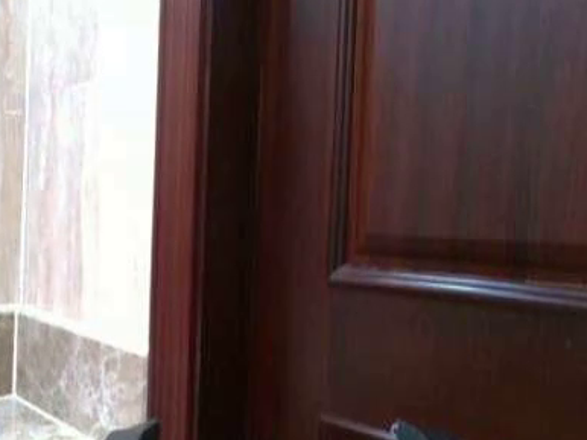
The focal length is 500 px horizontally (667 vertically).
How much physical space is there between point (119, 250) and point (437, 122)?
0.441 meters

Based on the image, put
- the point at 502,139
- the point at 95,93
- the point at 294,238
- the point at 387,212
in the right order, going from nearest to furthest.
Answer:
the point at 502,139, the point at 387,212, the point at 294,238, the point at 95,93

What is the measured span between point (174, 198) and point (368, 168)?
237mm

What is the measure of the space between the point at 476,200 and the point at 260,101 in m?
0.299

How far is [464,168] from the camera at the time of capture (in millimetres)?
536

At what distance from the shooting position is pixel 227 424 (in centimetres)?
64.0

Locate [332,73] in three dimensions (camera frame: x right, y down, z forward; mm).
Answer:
(47, -135, 629)

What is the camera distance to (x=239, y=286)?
0.657 metres

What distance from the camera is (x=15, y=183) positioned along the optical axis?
85.0 cm

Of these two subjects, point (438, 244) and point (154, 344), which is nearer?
point (438, 244)

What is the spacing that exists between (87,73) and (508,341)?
65.6 centimetres

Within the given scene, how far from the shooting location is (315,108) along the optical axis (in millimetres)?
640

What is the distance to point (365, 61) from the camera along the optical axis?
0.606 meters

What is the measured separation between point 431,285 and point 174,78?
35.5 centimetres

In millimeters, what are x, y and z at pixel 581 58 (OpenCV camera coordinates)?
(264, -110, 486)

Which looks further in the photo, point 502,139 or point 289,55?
point 289,55

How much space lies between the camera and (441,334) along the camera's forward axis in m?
0.538

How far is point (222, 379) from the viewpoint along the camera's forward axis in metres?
0.635

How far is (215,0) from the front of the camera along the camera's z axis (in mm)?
617

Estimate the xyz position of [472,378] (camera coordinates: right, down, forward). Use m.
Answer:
(0.184, 0.123, 0.518)

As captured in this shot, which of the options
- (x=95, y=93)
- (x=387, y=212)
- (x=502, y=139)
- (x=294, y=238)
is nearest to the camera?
(x=502, y=139)

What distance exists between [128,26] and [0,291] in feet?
1.376

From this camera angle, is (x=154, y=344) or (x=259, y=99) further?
(x=259, y=99)
